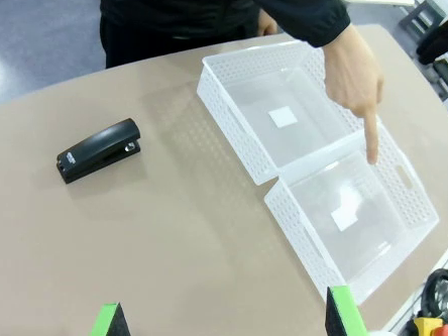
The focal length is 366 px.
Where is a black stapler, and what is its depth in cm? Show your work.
Position in the image: (99, 149)
Edge pixels: (58, 169), (139, 132)
Size in pixels = sqrt((139 - 58)**2 + (169 - 132)**2) = 89 px
True size ~ 11.9 cm
Depth = focal length * true size / size in pixels = 366 * 11.9 / 89 = 48.9 cm
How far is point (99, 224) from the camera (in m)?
0.470
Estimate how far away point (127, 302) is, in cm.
44.3
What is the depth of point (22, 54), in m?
1.598
